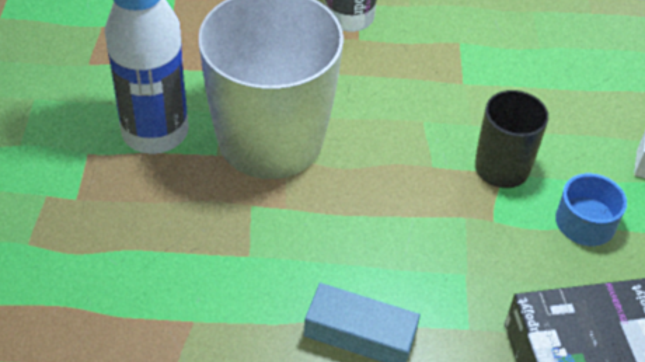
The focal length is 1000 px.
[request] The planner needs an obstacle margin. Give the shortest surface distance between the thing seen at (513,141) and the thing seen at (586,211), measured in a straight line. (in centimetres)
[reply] 2.5
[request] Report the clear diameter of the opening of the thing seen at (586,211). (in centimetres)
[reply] 3.4
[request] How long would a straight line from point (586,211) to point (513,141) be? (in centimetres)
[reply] 7.0
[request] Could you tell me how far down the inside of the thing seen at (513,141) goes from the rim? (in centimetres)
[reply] 5.0
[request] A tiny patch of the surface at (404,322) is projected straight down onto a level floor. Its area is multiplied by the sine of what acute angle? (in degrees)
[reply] 90
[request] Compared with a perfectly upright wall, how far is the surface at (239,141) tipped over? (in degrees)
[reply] 6
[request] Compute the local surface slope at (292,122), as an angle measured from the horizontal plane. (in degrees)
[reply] 86
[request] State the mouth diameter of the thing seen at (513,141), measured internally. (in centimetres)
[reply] 3.6
